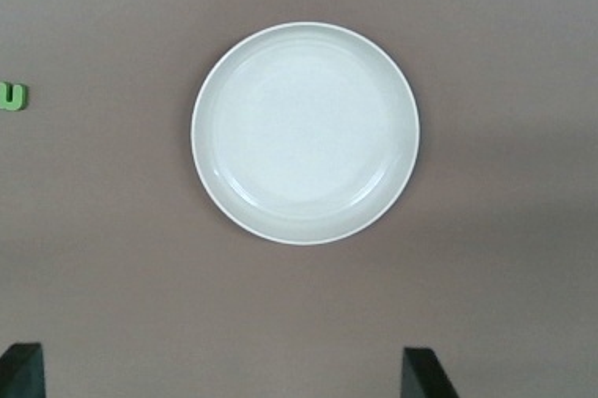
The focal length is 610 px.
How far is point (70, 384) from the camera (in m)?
0.612
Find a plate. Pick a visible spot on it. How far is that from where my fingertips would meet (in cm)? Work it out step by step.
Where the fingertips would meet: pixel (228, 360), depth ≈ 16.4 cm
Plate: pixel (304, 121), depth ≈ 54.6 cm
Ahead = object depth - fingertip depth = 54.6 - 16.4 = 38.2 cm
Right of the fingertips ≈ 4.3 cm
Down from the fingertips ≈ -7.5 cm
Straight-line distance = √(ahead² + right² + down²) = √(38.2² + 4.3² + (-7.5)²) = 39.2 cm
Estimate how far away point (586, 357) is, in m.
0.599
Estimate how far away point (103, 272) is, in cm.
58.5
